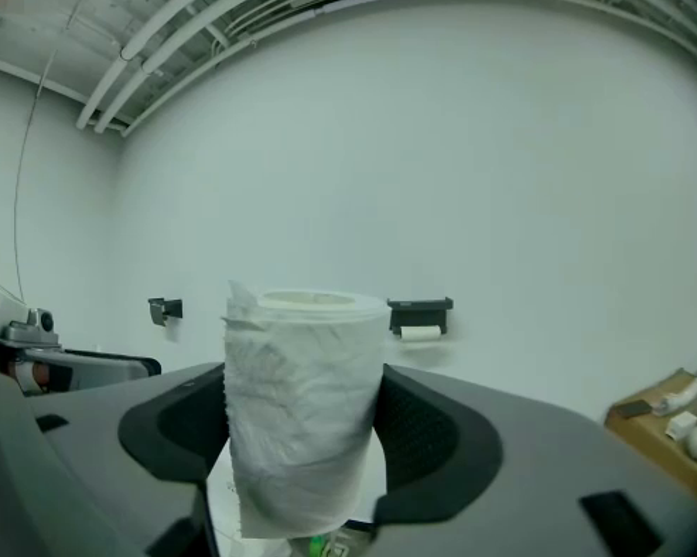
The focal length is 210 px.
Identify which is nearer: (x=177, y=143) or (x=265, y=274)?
(x=265, y=274)

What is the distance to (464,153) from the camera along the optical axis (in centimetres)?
63.6

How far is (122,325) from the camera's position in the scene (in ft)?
3.65

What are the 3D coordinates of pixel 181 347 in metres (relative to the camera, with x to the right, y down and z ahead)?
(-0.887, 0.400, 0.926)

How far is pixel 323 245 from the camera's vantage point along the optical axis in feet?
2.44

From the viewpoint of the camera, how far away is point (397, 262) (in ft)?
2.27

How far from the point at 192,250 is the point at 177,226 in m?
0.22

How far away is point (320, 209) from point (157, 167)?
133.0 cm

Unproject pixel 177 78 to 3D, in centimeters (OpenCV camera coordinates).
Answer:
(-146.8, -181.5, 104.3)

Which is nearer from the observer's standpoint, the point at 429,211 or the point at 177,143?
the point at 429,211

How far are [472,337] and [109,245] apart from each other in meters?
2.60

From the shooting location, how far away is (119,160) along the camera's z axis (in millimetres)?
1187

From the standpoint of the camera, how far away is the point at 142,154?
1063 mm

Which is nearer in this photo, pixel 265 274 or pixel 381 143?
pixel 381 143

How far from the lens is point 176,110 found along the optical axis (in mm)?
968

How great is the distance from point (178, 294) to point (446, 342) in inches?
48.81

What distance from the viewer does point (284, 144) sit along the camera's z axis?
77.3 cm
